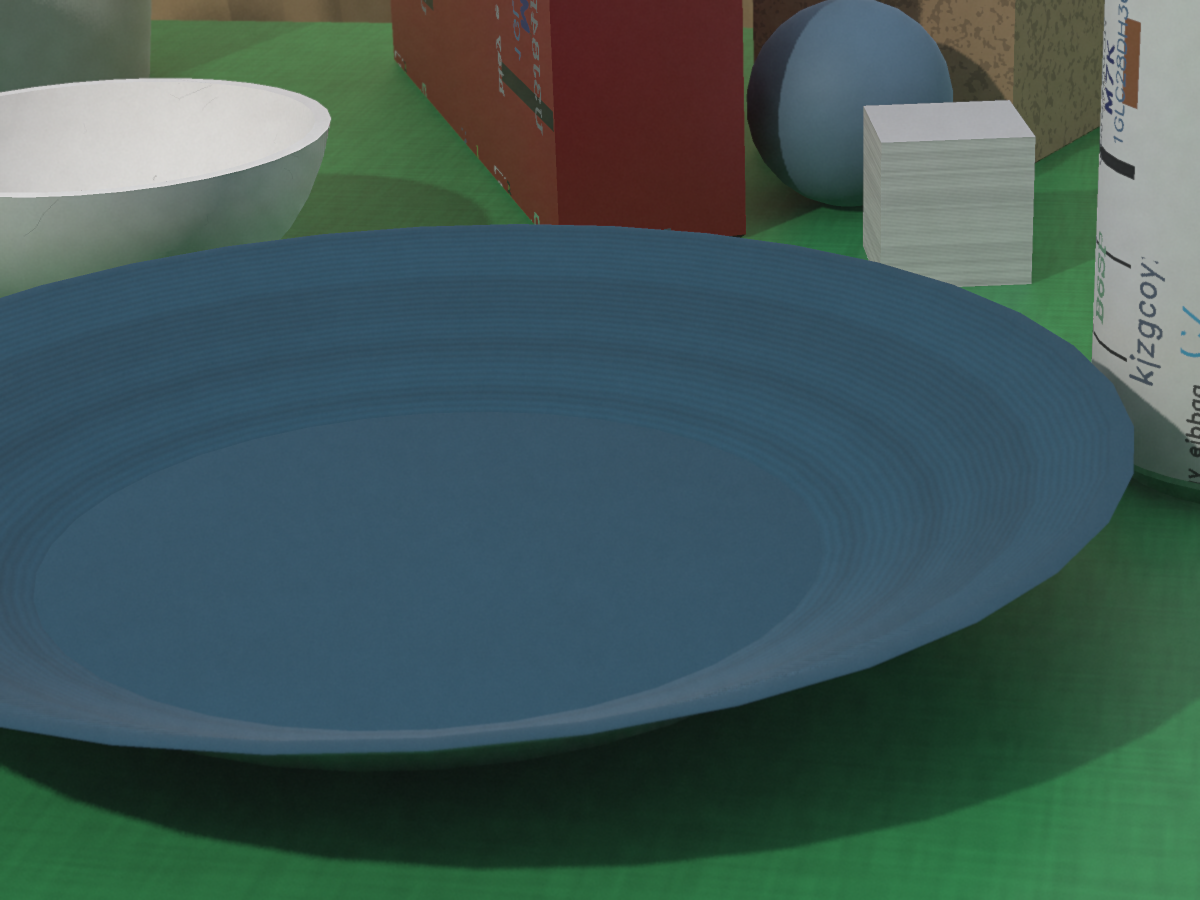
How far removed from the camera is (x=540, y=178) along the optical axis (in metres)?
0.523

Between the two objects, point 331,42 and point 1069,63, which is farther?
point 331,42

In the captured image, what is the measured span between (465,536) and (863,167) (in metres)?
0.167

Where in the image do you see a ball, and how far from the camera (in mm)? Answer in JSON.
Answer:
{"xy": [833, 91], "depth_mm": 515}

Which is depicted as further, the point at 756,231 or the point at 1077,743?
the point at 756,231

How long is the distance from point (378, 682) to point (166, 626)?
0.036m

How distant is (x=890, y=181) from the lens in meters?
0.480

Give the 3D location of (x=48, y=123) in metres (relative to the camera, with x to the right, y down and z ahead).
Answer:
(-0.112, -0.067, 0.526)

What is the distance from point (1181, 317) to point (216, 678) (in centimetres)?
14.8

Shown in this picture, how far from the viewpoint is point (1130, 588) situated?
35.9cm

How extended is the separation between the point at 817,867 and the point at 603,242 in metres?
0.177

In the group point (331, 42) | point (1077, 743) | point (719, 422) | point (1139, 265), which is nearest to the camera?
point (1077, 743)

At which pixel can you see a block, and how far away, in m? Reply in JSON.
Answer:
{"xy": [950, 191], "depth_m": 0.481}

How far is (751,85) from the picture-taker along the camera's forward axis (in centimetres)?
53.2

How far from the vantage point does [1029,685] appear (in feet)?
1.091

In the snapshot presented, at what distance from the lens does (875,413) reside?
395mm

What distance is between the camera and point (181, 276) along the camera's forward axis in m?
0.438

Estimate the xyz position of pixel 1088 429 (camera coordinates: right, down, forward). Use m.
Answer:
(0.067, -0.003, 0.356)

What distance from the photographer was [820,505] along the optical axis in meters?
0.379
